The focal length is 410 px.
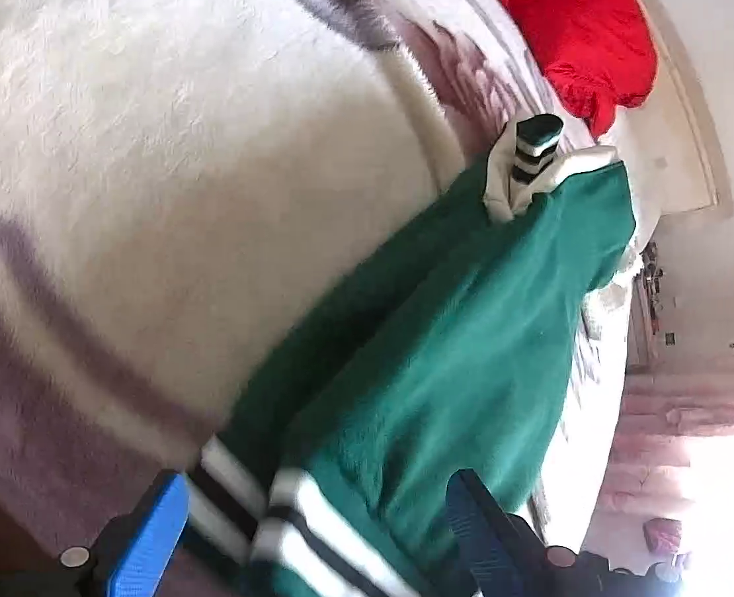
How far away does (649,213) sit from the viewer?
48.22 inches

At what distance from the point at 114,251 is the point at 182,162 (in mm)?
61

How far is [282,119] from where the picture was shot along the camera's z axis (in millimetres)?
236

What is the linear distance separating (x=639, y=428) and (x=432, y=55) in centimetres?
157.1

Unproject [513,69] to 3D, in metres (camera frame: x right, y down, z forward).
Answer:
(0.290, -0.448, 0.661)

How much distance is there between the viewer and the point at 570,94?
0.923 m

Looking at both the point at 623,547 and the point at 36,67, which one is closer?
the point at 36,67

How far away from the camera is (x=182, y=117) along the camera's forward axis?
19.4 centimetres

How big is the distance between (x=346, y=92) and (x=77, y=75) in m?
0.186

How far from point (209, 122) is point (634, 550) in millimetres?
1612

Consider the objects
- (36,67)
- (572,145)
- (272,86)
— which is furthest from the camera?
(572,145)

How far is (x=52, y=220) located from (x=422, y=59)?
377mm

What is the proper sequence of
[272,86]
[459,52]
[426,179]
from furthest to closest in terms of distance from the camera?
[459,52], [426,179], [272,86]

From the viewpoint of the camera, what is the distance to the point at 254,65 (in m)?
0.229

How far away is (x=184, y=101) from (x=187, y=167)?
4.4cm

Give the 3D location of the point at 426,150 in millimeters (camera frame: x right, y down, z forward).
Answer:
(52, -127, 332)

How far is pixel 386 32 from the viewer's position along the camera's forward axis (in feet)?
1.061

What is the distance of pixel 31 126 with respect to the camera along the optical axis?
13.6cm

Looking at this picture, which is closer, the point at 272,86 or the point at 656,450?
the point at 272,86

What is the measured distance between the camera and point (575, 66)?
83.4 cm

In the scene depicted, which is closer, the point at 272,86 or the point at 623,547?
the point at 272,86

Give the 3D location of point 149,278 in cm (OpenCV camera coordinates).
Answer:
(-10.2, -1.2, 17.4)

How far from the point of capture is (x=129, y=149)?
17.2cm
